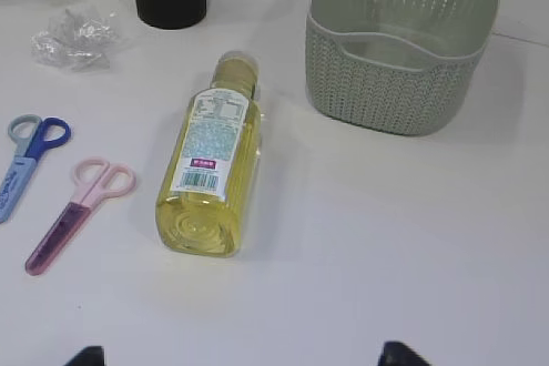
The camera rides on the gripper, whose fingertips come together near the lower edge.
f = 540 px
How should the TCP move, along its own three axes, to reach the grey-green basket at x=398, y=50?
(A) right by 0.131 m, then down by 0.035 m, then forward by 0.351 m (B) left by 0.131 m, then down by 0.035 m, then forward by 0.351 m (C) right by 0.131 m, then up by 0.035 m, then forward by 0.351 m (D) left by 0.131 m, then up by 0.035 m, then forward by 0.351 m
C
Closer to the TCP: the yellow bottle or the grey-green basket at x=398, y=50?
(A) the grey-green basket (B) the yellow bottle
B
